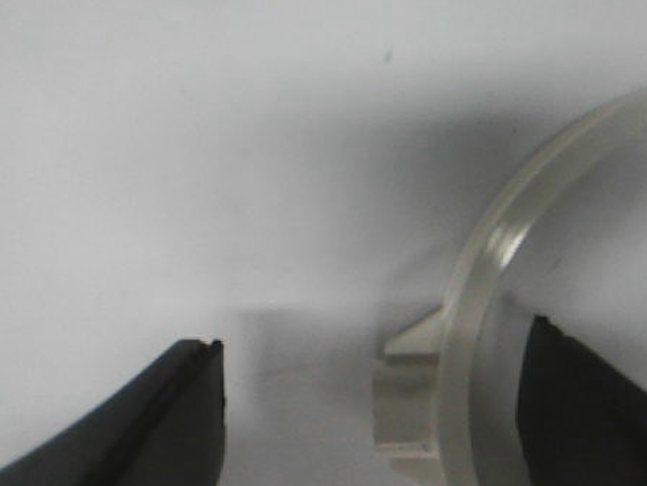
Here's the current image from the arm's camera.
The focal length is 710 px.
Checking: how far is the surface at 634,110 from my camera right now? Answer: Somewhere near 0.115 meters.
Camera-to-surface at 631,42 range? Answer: That's 0.131 meters.
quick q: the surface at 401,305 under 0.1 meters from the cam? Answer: no
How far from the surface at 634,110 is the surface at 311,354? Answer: Roughly 0.075 meters in a straight line.
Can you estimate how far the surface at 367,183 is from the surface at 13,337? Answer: Estimated: 0.077 meters.
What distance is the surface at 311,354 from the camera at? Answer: About 0.143 meters from the camera.
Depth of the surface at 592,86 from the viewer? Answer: 0.133 meters from the camera.
